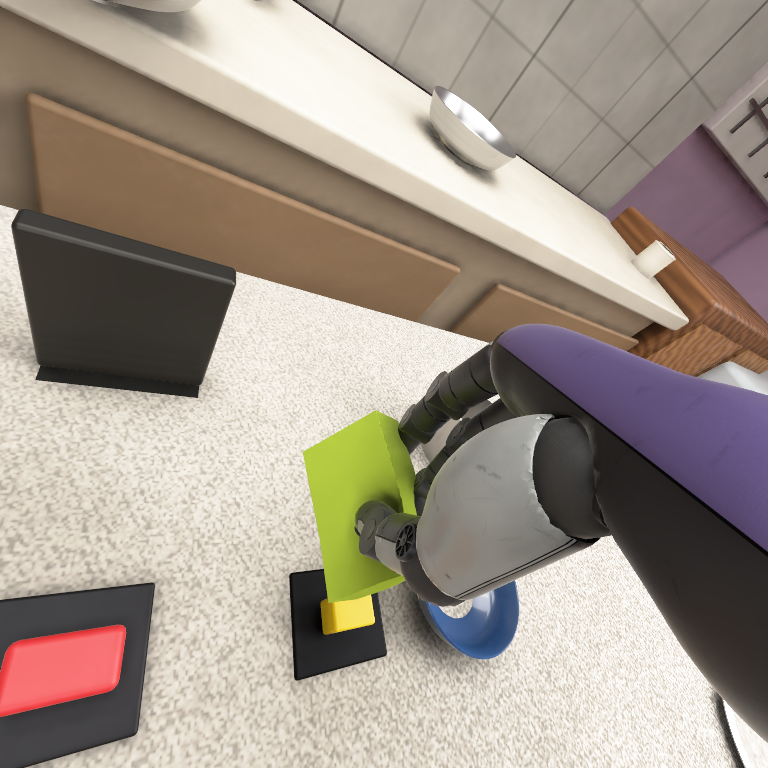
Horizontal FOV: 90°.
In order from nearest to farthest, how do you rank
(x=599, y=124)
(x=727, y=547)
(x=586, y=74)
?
(x=727, y=547)
(x=586, y=74)
(x=599, y=124)

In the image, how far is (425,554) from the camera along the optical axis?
0.518 feet

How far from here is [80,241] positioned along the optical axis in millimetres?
280

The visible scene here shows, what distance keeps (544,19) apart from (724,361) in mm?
1472

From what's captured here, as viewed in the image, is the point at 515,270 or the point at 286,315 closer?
the point at 286,315

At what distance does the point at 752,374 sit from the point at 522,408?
2.23m

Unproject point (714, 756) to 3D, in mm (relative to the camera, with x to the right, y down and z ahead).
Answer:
(480, 541, 550)

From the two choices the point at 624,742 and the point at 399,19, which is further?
the point at 399,19

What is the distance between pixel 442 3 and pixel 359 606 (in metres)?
1.34

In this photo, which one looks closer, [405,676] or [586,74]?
[405,676]

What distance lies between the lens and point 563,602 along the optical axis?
56.2 cm

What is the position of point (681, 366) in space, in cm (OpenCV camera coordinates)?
(122.8, -7.2, 156.5)

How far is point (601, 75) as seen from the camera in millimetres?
1176

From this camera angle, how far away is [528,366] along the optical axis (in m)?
0.16

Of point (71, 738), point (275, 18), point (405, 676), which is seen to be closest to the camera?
point (71, 738)

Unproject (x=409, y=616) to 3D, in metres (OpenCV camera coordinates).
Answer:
(0.029, 0.264, 0.431)

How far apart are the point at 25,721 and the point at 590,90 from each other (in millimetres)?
1746

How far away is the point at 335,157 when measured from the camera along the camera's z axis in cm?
63.7

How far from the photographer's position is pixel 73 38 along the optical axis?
465 mm

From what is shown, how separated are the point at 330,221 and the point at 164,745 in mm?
768

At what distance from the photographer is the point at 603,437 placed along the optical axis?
0.352ft

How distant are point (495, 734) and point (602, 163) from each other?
173.1 cm

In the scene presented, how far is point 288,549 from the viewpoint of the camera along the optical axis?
40.3cm
